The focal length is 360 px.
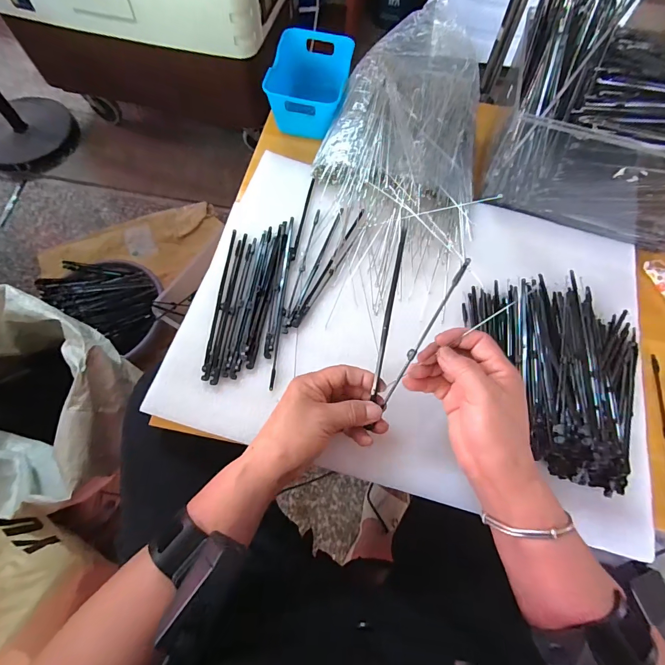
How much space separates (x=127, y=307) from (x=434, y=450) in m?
0.784

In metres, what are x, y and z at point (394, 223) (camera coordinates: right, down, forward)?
(0.075, -0.132, 0.439)

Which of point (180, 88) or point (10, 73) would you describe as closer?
point (180, 88)

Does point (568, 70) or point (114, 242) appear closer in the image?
point (568, 70)

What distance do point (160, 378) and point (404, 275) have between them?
0.972ft

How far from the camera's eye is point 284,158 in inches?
19.62

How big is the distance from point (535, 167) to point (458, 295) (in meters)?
0.184

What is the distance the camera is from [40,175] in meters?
1.091

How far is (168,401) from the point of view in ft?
1.204

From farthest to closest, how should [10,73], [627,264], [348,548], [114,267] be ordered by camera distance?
[10,73], [114,267], [348,548], [627,264]

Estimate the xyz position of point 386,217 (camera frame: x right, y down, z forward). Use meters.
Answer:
(0.066, -0.141, 0.442)

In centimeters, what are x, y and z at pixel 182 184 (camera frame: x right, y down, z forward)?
(-44.6, -43.9, 107.6)

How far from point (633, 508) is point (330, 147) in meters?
0.517

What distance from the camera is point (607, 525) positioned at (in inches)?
13.82

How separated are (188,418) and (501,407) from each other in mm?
288

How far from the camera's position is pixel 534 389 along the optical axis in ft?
1.182

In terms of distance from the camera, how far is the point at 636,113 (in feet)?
1.276

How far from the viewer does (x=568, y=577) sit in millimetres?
251

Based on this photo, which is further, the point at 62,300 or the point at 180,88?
the point at 180,88

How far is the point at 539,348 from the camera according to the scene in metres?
0.381

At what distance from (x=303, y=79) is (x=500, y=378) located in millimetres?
535

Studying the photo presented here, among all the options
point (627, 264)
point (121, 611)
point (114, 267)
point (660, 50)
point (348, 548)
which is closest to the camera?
point (121, 611)

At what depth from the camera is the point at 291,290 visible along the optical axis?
422 millimetres
